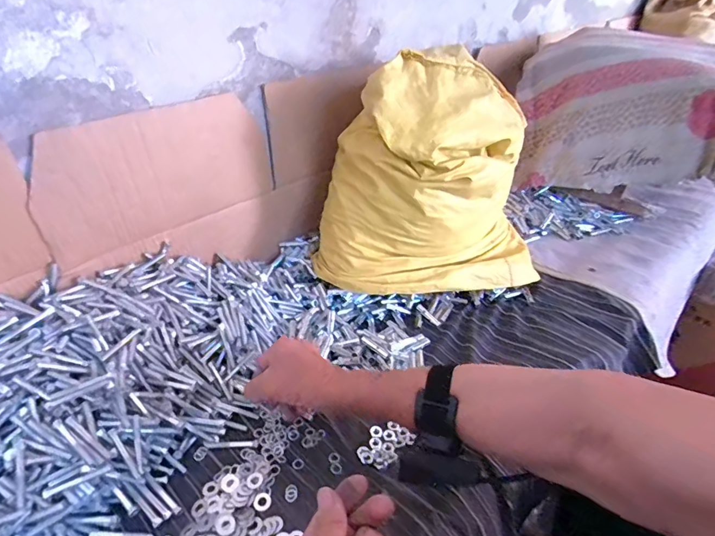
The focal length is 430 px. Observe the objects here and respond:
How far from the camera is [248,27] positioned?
568mm

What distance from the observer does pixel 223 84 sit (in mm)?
578

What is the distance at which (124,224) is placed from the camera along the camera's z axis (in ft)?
1.814

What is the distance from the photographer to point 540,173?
909mm

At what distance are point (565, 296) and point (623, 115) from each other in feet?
1.366

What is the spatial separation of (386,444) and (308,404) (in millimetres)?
117

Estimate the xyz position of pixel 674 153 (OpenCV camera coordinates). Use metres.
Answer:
(0.594, -0.215, 0.814)

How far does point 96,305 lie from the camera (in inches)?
20.02

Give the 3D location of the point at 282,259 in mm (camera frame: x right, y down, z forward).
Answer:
(-129, -15, 742)

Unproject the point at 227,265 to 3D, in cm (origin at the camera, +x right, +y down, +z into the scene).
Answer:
(-19.9, -0.3, 65.9)

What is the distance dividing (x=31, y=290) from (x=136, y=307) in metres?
0.116

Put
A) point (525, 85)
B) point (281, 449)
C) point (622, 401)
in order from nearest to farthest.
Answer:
point (622, 401)
point (281, 449)
point (525, 85)

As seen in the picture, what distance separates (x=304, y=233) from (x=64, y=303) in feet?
1.277

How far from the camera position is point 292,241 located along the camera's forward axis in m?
0.758

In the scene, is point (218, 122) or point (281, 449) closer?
point (281, 449)

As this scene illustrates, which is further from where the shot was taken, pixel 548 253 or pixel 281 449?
pixel 548 253

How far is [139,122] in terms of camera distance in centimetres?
51.8

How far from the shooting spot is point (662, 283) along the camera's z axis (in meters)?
0.744

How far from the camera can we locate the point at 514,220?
89.5 cm

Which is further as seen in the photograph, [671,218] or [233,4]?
[671,218]

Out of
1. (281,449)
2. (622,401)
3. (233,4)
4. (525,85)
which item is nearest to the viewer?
(622,401)

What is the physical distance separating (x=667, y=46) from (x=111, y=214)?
105.2 cm

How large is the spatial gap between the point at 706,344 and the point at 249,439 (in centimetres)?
108.7
